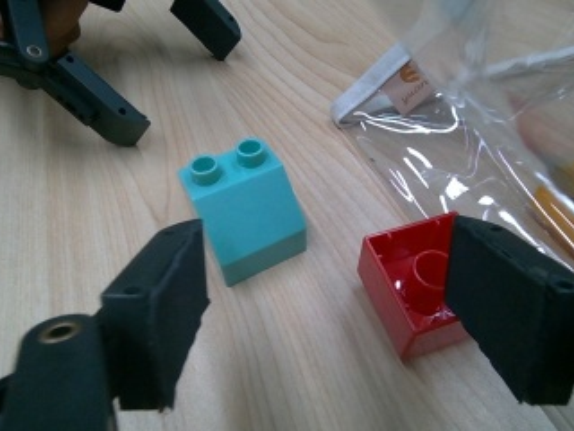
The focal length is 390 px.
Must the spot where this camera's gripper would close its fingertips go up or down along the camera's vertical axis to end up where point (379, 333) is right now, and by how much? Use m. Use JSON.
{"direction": "down", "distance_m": 0.030}

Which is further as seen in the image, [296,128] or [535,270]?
[296,128]

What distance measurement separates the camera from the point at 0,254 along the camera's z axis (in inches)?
5.70

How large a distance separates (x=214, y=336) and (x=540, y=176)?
0.468ft

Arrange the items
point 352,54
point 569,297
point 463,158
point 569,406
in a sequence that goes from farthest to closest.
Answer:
point 352,54 → point 463,158 → point 569,406 → point 569,297

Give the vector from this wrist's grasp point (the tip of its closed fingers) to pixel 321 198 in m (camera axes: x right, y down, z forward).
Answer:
(0.003, -0.013, 0.045)

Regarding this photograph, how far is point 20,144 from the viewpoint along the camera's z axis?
186 millimetres

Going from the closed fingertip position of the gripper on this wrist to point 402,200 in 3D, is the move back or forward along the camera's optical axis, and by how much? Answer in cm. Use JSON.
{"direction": "forward", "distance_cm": 4.2}

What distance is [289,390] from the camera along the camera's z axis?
110mm

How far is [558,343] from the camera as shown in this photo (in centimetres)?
6.2

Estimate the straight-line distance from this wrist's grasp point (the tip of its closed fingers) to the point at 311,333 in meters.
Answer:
0.031

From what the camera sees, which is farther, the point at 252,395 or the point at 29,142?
the point at 29,142

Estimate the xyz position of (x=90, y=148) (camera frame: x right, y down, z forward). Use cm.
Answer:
(-9.1, -3.1, 18.3)

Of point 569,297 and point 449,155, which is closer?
point 569,297

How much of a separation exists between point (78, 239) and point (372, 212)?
4.43 inches

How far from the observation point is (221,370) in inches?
4.50

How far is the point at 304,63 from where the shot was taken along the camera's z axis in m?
0.228

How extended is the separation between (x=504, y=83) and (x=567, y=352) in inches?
6.90

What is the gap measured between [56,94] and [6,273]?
0.073 meters

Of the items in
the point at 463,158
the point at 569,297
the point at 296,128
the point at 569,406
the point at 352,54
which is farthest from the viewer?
the point at 352,54

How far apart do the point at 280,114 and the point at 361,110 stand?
0.041m

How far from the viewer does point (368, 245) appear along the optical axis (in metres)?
0.111

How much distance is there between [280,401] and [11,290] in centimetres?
10.0

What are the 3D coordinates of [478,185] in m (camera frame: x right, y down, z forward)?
(0.078, -0.012, 0.157)

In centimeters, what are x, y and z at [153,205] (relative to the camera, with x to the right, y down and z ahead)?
(-5.4, -0.4, 15.8)

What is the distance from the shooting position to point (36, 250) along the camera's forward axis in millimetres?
145

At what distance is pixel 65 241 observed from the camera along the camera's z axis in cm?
14.7
